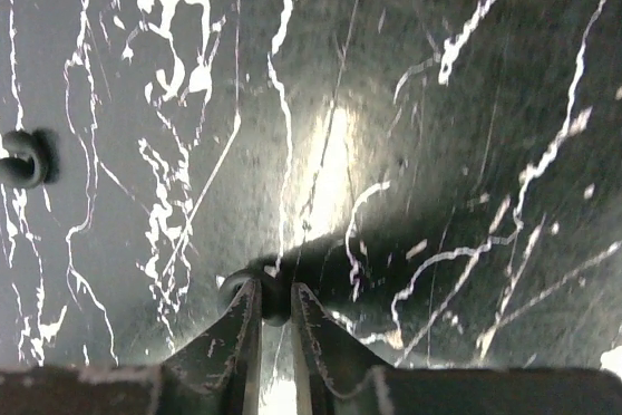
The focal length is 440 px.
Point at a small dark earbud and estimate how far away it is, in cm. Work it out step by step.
Position in the image: (21, 171)
Opposite edges: (14, 187), (31, 134)
Size in the image = sqrt((31 - 14)^2 + (187 - 134)^2) = 56 px
True size: about 2.5 cm
Distance from the camera = focal length * true size / size in the image = 440 * 2.5 / 56 = 19.6 cm
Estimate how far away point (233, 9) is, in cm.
13.5
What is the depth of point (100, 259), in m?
0.199
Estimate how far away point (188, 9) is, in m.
0.142
